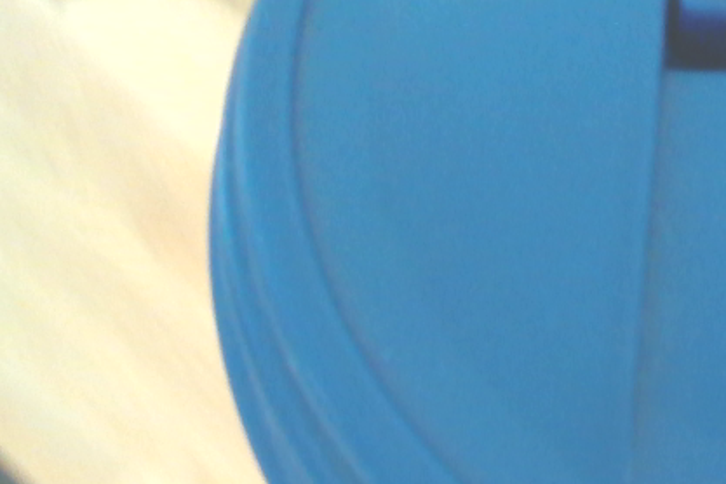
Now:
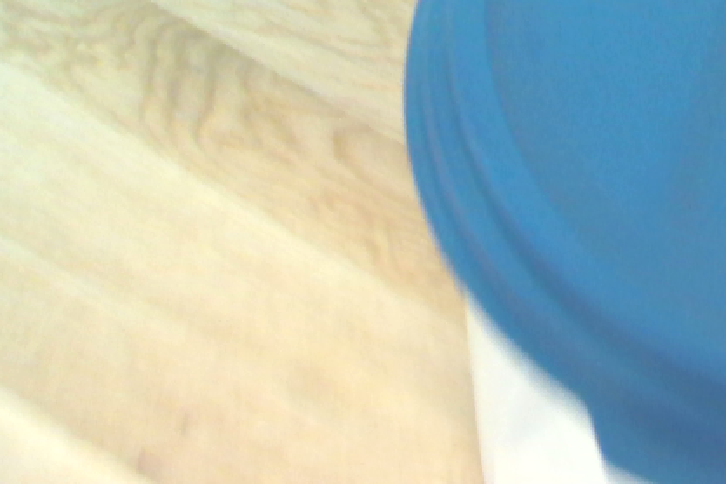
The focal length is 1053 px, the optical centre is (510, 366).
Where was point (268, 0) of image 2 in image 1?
out of view
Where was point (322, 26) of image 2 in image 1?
out of view
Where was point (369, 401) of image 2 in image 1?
out of view
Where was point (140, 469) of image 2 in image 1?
out of view
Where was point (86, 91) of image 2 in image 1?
out of view
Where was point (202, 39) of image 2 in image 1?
out of view
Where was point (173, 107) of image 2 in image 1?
out of view
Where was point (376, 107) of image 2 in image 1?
out of view
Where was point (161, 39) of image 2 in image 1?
out of view
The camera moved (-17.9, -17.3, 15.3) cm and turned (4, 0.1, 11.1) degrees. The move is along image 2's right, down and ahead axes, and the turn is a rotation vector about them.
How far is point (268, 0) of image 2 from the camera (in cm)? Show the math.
Same point in image 1: out of view, so can't triangulate
Depth ≈ 41.4 cm
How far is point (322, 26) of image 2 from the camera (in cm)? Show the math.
Same point in image 1: out of view, so can't triangulate
Depth ≈ 41.1 cm
